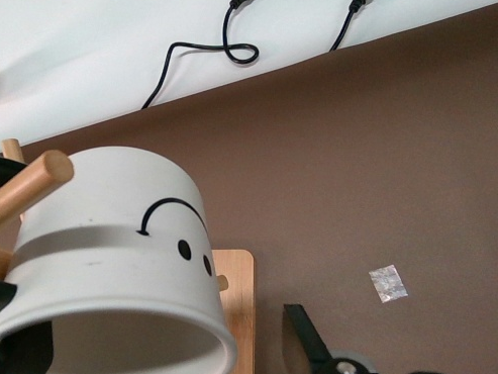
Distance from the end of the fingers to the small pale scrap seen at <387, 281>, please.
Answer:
0.281 m
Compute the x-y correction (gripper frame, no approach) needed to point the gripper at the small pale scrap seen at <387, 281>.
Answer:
0.191 m to the right, 0.062 m down
